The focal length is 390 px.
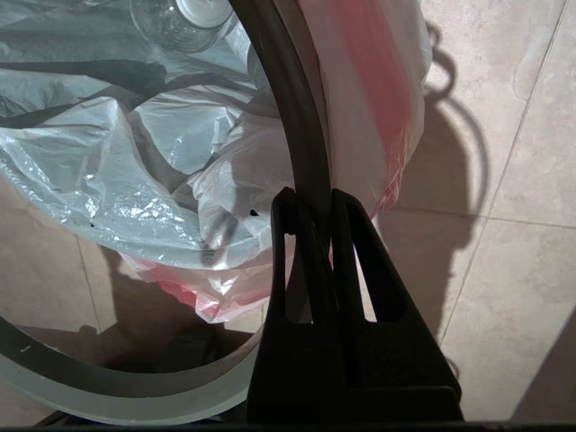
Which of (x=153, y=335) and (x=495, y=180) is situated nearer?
(x=495, y=180)

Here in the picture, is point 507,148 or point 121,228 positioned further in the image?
point 507,148

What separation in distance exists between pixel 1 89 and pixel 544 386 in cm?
84.5

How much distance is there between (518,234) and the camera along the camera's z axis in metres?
0.527

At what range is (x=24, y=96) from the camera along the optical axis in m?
0.223

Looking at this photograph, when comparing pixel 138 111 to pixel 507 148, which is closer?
pixel 138 111

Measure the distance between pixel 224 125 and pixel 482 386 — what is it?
0.678 meters

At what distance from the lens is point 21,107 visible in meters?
0.224

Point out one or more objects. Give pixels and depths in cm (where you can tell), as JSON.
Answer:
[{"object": "full bag", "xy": [119, 156], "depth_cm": 25.3}, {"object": "ring", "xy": [299, 120]}]

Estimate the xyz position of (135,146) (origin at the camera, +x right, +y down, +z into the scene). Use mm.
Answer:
(-102, -47, 260)

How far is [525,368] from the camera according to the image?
0.650 m

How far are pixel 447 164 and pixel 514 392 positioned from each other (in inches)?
18.72

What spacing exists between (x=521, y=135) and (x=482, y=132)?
0.151 feet

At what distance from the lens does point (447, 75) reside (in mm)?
437

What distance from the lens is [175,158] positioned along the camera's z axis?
0.271 m

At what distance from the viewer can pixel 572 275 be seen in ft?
1.801

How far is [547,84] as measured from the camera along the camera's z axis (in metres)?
0.426

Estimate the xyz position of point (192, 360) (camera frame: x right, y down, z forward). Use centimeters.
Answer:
(-14.7, 22.2, 59.7)
